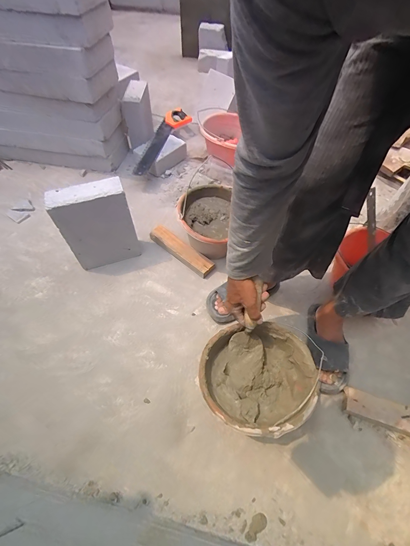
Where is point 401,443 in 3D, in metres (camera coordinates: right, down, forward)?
(0.478, 0.413, 0.638)

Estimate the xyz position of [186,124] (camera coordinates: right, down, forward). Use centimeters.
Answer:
(-9.3, -74.6, 131.6)

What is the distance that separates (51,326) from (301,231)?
754mm

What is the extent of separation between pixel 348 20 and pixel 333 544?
0.824 m

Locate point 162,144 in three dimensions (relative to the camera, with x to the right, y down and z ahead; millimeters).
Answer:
(-186, -561, 1143)

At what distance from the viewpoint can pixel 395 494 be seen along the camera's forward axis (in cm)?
58.2

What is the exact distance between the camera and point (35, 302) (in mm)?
851

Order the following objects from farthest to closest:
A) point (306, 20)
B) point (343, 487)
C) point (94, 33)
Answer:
point (94, 33) → point (343, 487) → point (306, 20)

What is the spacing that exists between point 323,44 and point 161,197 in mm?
934

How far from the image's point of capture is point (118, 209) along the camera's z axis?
2.443 feet

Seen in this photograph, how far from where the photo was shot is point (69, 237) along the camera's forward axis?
2.487 ft

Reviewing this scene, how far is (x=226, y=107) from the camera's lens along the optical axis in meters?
1.171

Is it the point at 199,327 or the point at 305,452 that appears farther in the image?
the point at 199,327

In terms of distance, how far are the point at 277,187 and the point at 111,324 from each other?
0.638m

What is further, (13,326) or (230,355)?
(13,326)

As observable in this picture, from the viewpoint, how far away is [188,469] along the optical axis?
59.1 cm

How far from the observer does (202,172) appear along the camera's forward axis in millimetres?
1121

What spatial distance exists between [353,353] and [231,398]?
16.17 inches

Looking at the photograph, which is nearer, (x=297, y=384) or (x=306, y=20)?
(x=306, y=20)

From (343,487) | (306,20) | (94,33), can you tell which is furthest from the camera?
(94,33)

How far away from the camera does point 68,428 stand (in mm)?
648

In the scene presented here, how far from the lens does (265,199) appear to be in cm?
36.2

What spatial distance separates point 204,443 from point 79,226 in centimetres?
64.9
